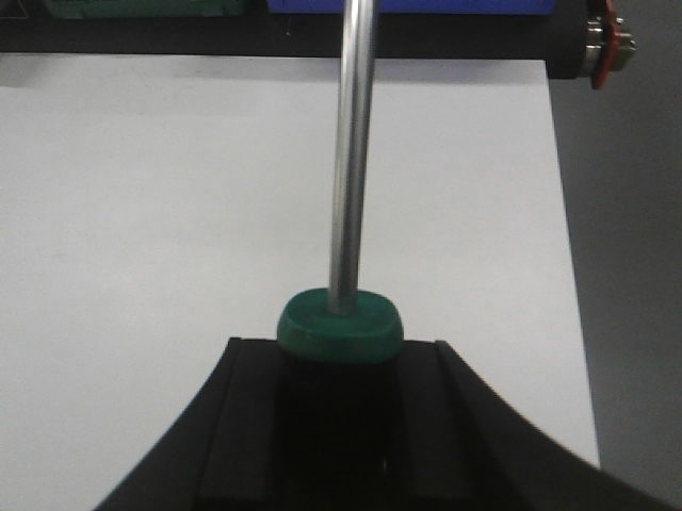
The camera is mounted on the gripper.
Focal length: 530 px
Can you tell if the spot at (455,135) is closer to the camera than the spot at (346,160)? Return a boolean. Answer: false
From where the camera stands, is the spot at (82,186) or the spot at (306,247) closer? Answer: The closer one is the spot at (306,247).
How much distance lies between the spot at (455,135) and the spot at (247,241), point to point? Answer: Looks like 31.7 cm.
